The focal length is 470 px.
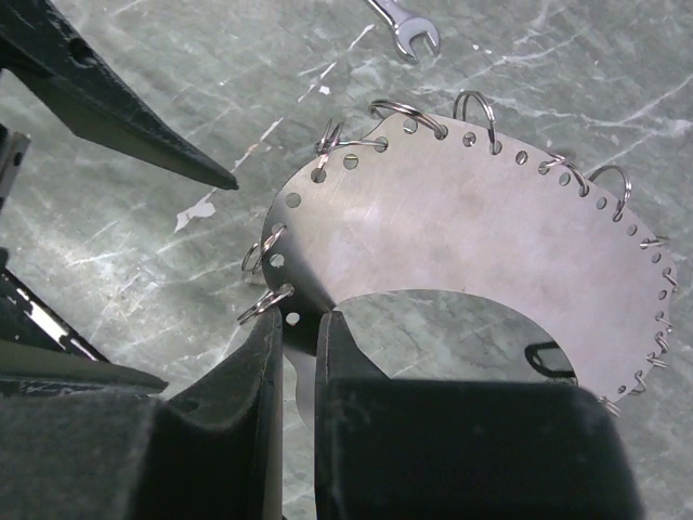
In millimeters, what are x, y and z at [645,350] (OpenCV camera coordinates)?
(116, 35, 186)

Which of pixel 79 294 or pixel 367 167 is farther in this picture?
pixel 79 294

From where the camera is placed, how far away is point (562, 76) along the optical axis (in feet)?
1.22

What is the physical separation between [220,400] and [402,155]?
0.284ft

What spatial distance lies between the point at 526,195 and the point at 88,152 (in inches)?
12.26

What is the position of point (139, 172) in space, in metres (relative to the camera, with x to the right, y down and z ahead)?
(-0.152, -0.064, 0.337)

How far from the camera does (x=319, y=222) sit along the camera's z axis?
0.13 metres

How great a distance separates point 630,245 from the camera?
0.17 m

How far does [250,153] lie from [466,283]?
236 millimetres

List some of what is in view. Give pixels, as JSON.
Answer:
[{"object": "keyring", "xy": [493, 139]}]

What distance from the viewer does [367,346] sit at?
1.164ft

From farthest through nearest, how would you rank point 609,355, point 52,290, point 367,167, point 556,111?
point 556,111, point 52,290, point 609,355, point 367,167

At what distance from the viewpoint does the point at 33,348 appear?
0.18m

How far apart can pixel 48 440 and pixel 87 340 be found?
350mm

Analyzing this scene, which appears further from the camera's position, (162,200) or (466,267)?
(162,200)

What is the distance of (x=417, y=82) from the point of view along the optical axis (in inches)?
14.12

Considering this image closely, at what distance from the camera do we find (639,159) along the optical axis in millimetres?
378

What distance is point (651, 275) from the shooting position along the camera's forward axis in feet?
0.57
